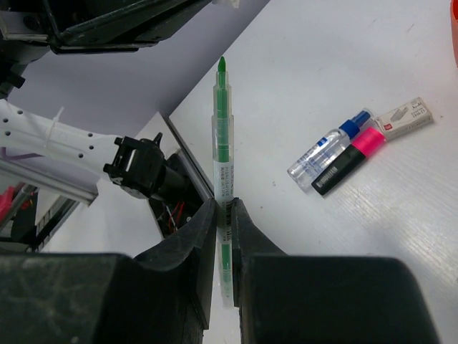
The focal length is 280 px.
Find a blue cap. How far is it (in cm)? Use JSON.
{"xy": [352, 125], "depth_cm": 36.0}
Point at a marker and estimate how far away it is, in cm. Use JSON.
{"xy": [366, 143], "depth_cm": 34.7}
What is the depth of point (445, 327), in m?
0.244
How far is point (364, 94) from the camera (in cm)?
39.4
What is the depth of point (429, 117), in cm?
31.8
